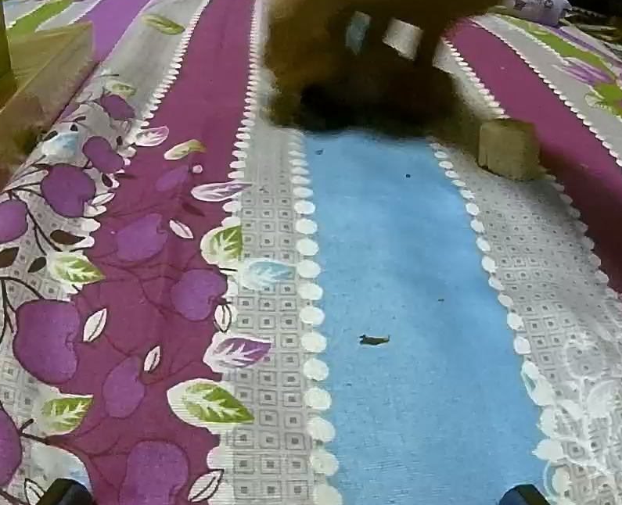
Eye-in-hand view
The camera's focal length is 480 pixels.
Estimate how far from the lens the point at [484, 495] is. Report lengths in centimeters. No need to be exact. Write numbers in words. ten centimetres
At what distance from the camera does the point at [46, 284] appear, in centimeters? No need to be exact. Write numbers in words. thirteen centimetres
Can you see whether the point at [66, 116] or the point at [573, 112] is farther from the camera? the point at [573, 112]
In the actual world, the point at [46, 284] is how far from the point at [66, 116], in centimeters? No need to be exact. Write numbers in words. nine centimetres
